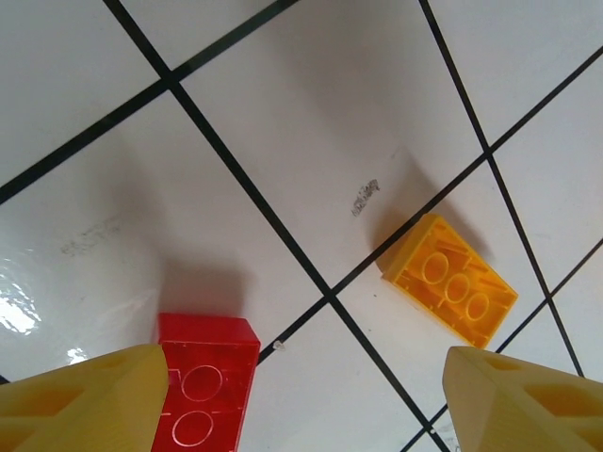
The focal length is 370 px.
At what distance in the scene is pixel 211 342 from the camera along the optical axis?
0.373ft

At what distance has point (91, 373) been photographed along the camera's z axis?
0.245 ft

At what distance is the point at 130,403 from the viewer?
0.251 ft

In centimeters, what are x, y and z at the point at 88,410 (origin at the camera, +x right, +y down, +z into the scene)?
(-3.6, 3.1, 6.3)

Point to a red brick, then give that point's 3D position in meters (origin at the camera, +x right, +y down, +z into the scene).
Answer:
[208, 381], at (-0.029, 0.049, 0.118)

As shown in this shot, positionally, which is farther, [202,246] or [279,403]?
[279,403]

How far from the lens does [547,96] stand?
0.593 feet

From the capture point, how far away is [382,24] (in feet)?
0.462

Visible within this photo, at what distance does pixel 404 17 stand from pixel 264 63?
0.061 meters

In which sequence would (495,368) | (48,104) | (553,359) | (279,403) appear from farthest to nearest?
1. (553,359)
2. (279,403)
3. (48,104)
4. (495,368)

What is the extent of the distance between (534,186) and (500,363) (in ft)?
0.468

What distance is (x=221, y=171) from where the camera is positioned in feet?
0.423

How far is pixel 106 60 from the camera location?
0.362 ft

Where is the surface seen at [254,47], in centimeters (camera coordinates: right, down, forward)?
(-1.5, -6.1, 12.5)

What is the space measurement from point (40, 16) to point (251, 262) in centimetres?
9.7

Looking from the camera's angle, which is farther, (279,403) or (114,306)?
(279,403)

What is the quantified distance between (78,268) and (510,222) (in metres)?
0.190

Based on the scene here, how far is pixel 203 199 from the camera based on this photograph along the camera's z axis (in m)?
0.128
